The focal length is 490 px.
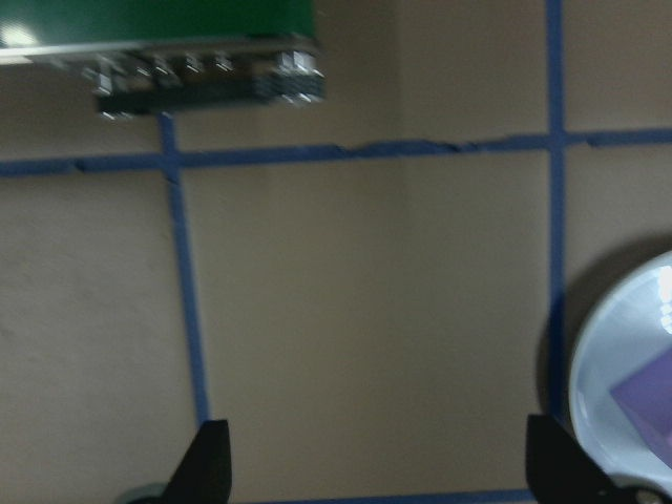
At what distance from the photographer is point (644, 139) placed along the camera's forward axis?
31.1cm

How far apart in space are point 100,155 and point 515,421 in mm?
332

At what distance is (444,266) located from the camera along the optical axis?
0.323m

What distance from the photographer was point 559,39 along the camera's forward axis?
30.0 cm

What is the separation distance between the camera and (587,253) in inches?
12.78

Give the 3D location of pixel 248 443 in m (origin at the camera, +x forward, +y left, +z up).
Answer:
(0.341, 0.065, -0.135)

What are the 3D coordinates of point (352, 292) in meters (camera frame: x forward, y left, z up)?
(0.323, -0.008, -0.027)

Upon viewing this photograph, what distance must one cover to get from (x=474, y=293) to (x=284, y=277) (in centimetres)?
12.8

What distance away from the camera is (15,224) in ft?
1.023

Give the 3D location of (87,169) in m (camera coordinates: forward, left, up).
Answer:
(0.308, 0.161, 0.052)

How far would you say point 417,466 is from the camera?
34.6 cm

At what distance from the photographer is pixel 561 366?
338 mm

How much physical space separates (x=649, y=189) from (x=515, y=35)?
13.4 centimetres

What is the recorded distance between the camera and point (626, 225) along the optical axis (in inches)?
12.65

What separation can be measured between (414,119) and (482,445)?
0.232m

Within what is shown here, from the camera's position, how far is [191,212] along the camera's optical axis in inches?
12.30

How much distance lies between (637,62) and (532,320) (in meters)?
0.177

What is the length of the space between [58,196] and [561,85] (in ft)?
1.071
